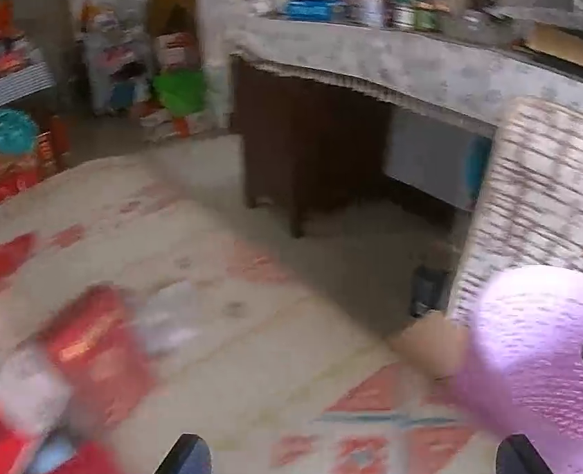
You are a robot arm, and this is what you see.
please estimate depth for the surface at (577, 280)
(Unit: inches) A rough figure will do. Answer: ~13 in
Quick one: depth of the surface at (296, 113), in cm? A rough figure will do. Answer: ~152 cm
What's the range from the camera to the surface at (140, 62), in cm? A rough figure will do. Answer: ~360 cm
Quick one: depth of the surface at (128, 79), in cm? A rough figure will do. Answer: ~357 cm
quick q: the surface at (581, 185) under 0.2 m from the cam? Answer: No
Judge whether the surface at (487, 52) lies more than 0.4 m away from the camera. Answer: Yes
